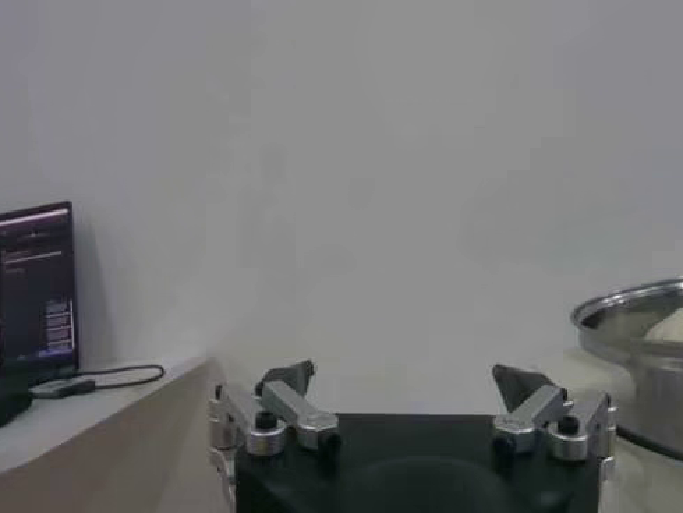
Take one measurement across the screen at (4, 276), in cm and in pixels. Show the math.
True span ≈ 24.0 cm
Edge pixels: (2, 214), (9, 374)
Span in the image = sqrt((9 - 2)^2 + (374 - 214)^2) = 160 px
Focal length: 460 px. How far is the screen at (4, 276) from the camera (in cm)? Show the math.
Depth = focal length * true span / span in the image = 460 * 24.0 / 160 = 69.0 cm
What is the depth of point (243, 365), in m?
0.691
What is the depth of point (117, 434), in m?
0.707
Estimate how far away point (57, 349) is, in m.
0.664
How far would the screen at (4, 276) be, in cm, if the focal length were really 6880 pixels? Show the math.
Depth = focal length * true span / span in the image = 6880 * 24.0 / 160 = 1032.0 cm
